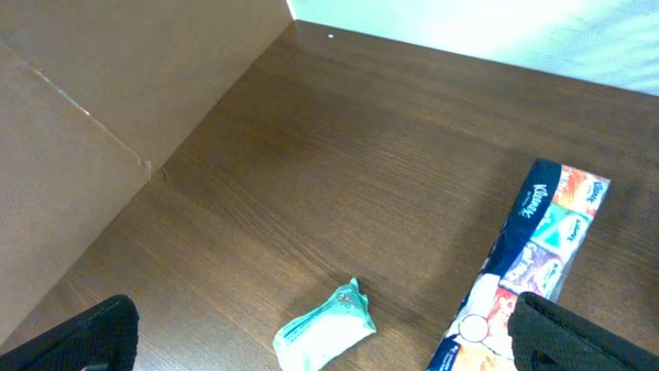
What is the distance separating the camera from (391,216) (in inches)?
18.26

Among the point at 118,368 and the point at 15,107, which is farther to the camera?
the point at 15,107

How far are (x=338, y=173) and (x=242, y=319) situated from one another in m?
0.233

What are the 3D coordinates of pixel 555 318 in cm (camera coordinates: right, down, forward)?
(4.8, 2.8, 7.4)

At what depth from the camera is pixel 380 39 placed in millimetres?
651

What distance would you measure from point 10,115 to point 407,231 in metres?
0.492

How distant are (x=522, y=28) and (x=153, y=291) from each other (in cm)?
63.0

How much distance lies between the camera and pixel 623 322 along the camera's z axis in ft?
1.118

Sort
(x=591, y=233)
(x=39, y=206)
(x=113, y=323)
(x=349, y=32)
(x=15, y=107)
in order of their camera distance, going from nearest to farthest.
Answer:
(x=113, y=323) < (x=591, y=233) < (x=15, y=107) < (x=39, y=206) < (x=349, y=32)

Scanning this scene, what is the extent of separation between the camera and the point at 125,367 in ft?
0.280

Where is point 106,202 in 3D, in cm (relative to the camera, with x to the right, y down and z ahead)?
(-34.9, 2.6, 56.2)

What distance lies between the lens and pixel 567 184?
36.5 cm

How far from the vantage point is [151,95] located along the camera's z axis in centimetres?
55.7

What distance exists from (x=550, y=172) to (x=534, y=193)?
3.3cm

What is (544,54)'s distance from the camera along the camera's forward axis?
0.501 metres

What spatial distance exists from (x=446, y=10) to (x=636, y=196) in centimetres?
35.6

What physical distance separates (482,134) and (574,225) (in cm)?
18.7

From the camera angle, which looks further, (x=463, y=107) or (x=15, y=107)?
(x=463, y=107)

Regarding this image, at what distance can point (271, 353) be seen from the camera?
0.414 m

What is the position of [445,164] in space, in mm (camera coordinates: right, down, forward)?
(157, -28, 483)

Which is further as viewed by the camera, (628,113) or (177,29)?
(177,29)

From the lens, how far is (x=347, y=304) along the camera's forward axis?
38.0 centimetres

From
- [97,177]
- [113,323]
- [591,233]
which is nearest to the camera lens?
[113,323]
